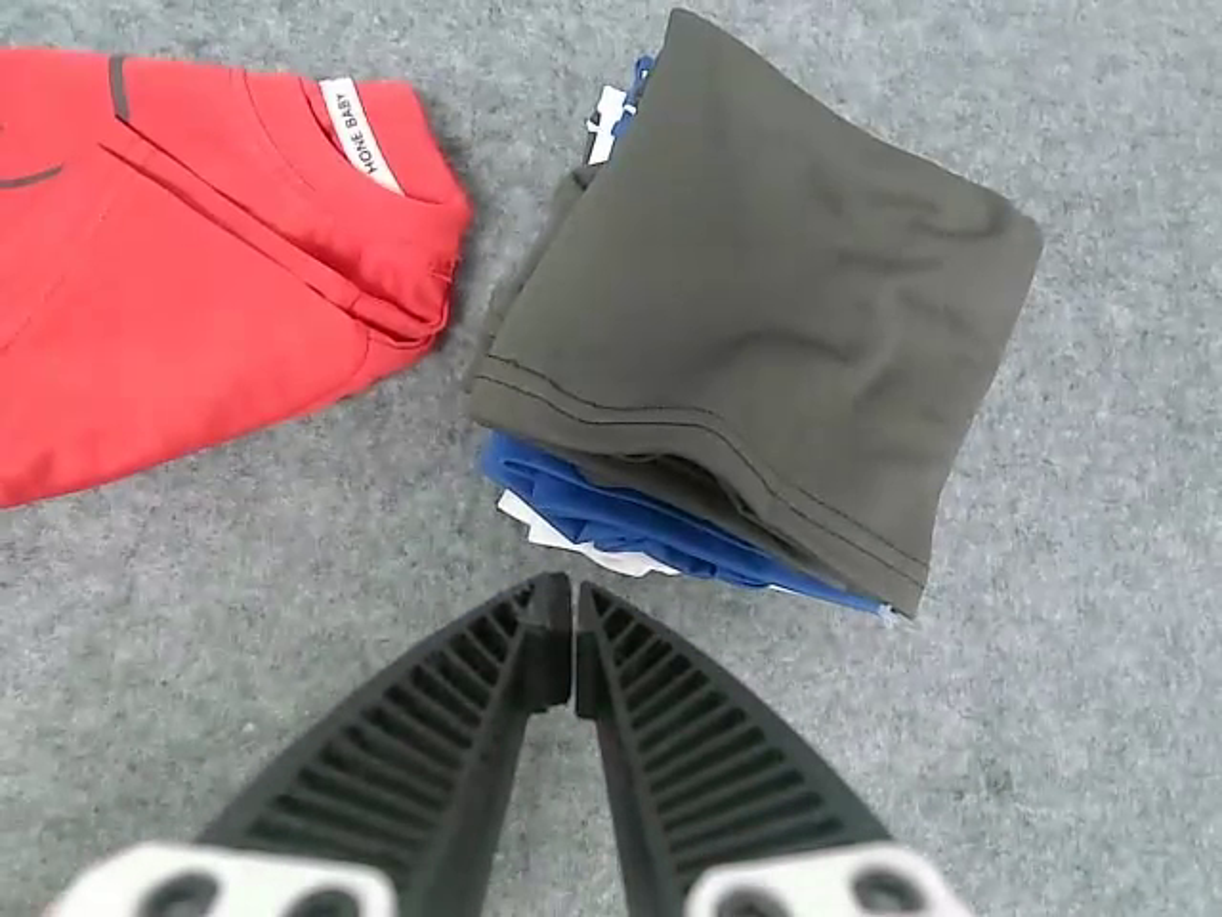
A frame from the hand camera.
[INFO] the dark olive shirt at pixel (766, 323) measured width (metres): 0.157
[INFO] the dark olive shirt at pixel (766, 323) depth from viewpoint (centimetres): 28.6
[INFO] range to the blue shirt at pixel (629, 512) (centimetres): 26.9
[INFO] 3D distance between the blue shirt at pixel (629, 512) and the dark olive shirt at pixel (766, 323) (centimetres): 7.9
